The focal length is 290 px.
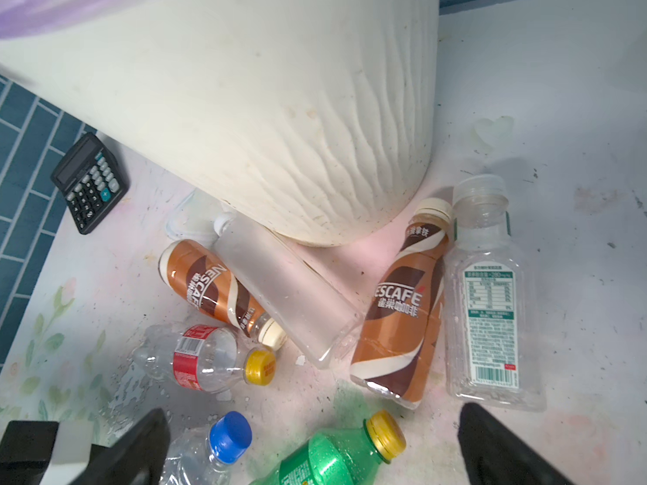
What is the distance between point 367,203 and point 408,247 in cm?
5.1

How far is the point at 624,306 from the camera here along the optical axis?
231 mm

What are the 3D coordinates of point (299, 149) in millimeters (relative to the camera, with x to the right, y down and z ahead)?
(-13, -49, 167)

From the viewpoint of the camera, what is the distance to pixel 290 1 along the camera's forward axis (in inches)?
4.12

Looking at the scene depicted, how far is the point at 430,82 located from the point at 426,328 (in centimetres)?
17.0

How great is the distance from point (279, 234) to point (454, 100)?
233mm

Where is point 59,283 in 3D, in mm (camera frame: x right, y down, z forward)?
(-473, 69, 504)

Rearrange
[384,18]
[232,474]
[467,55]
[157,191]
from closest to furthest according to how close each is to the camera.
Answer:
[384,18], [232,474], [467,55], [157,191]

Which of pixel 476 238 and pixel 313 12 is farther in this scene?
pixel 476 238

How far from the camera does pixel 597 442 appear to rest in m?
0.21

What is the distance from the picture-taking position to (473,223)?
0.25 metres

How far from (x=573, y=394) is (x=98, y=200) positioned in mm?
669

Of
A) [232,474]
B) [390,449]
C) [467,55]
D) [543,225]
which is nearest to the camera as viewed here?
[390,449]

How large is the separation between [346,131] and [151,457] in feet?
0.53

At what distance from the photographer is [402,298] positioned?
230mm

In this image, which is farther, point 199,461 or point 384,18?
point 199,461

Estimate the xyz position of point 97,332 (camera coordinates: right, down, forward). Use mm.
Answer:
(-347, 128, 432)

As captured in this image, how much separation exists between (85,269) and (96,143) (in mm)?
220

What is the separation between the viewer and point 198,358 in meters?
0.28

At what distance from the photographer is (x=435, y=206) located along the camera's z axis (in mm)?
271

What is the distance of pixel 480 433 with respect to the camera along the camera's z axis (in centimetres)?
8.1

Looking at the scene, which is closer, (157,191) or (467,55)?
(467,55)

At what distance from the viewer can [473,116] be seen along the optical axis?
0.32 metres
